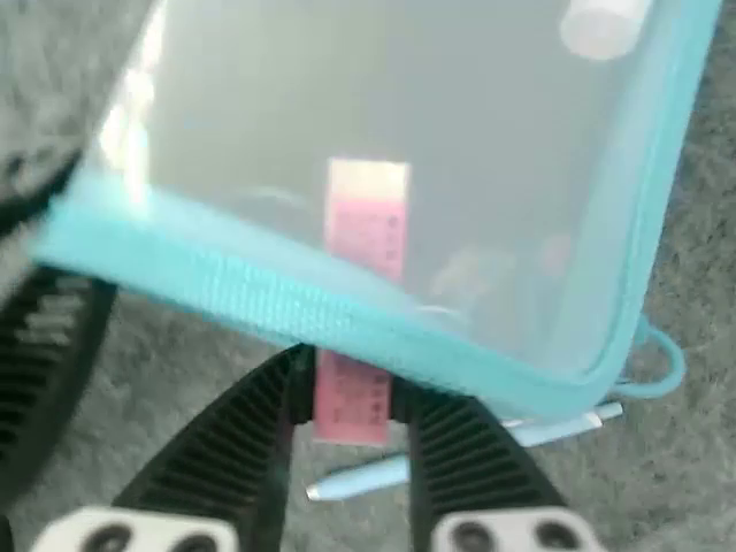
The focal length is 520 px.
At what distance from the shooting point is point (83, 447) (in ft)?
0.774

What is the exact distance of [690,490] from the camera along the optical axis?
0.244 m

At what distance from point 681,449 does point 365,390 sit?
19.3 cm

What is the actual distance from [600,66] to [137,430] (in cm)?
23.9

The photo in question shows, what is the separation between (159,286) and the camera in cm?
8.9

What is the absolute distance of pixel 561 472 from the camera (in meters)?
0.241

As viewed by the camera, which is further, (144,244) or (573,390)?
(573,390)

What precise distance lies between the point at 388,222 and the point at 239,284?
0.102 ft

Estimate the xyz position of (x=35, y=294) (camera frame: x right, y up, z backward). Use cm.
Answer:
(-6.9, -0.4, -10.3)

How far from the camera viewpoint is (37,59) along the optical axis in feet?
0.608

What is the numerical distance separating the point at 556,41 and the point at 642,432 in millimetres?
171

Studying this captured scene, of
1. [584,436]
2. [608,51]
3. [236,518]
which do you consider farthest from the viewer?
[584,436]

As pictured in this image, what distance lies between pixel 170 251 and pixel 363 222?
0.036m

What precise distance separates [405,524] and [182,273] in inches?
8.11

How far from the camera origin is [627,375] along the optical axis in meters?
0.226

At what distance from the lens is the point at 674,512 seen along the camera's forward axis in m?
0.248

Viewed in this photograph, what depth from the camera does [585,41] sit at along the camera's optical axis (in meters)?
0.179

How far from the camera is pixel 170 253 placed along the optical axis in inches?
3.51

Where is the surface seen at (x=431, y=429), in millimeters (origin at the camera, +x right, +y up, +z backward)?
(10, -29, -99)

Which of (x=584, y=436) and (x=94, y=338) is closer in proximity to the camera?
(x=94, y=338)

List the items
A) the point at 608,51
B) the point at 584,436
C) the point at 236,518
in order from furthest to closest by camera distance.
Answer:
the point at 584,436
the point at 608,51
the point at 236,518

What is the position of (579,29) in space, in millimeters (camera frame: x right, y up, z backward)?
(68, 85, -179)

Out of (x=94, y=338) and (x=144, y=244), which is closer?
(x=144, y=244)
